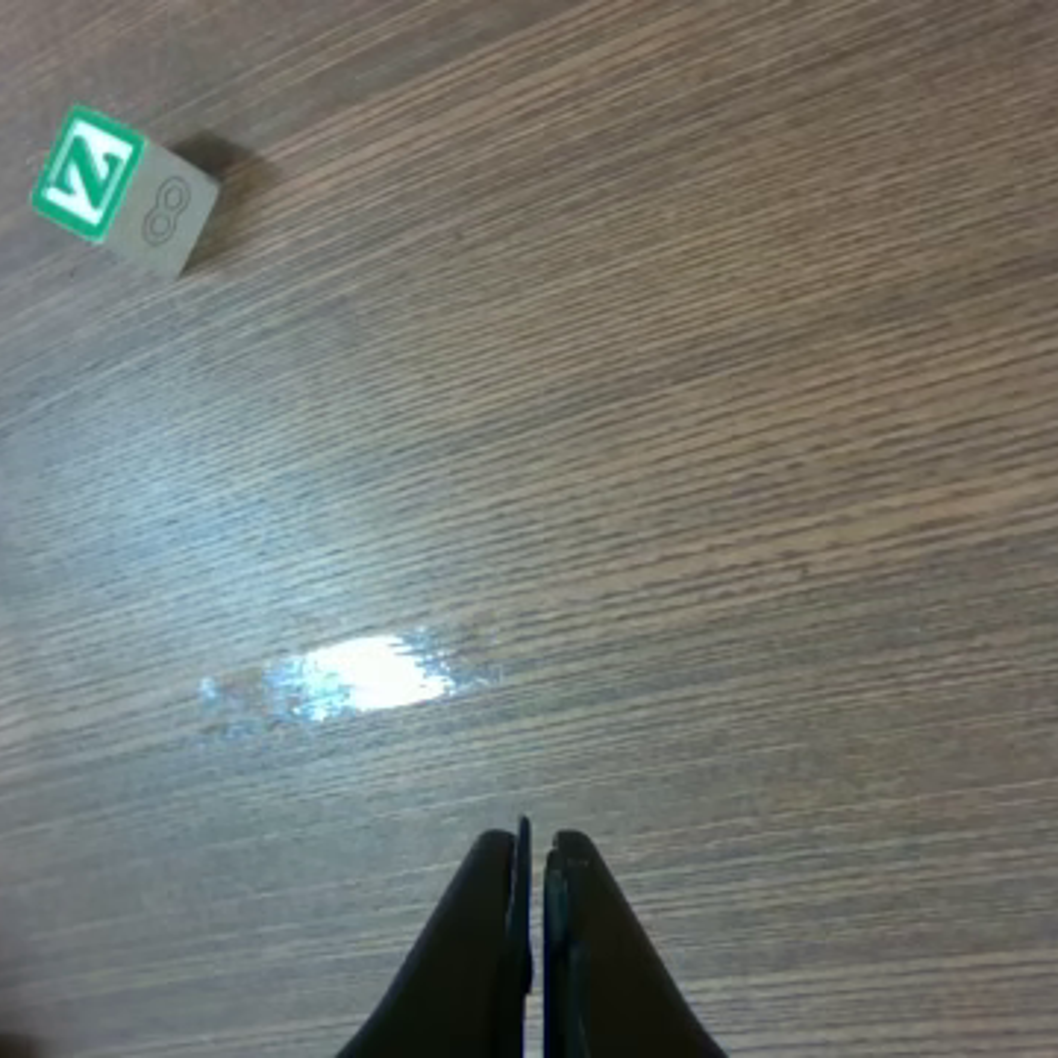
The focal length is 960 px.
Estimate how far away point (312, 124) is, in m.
0.26
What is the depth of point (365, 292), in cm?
25.3
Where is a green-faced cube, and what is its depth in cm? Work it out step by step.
Pixel: (121, 192)
Edges: (99, 242), (149, 142)
Apparent size = sqrt((149 - 99)^2 + (242 - 142)^2) = 112 px
Real size ≈ 2.9 cm
Distance = focal length * real size / apparent size = 960 * 2.9 / 112 = 24.9 cm
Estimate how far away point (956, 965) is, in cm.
19.7
